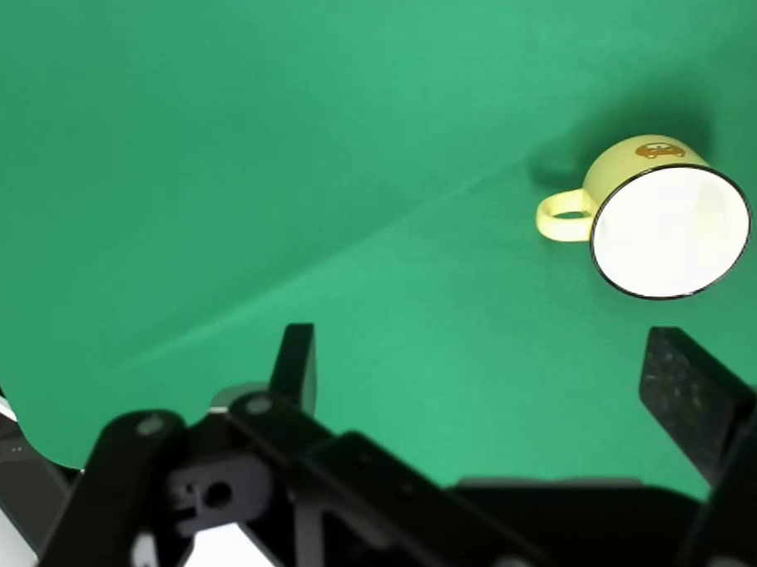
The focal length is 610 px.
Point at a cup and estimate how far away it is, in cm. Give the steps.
Pixel: (662, 221)
Opposite edges: (588, 171), (727, 271)
Size in pixels = √((727 - 588)² + (271 - 171)²) = 171 px
Physical size ≈ 11.2 cm
Distance from the camera = focal length · physical size / size in pixels = 610 · 11.2 / 171 = 40.0 cm
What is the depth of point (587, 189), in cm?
43.9
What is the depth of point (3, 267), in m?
0.597
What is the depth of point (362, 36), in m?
0.439
